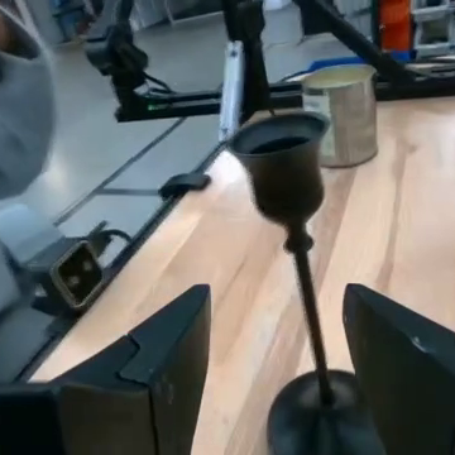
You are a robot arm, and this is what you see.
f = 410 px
The lateral move that lines the hand up with the can is 9 centimetres right.
For pointing at the candle stick holder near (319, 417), the required shift in the wrist image is down.
In the camera picture, the vertical way to aim at the can is up.
Looking down the gripper's axis, the fingertips are behind the candle stick holder by 7 centimetres.
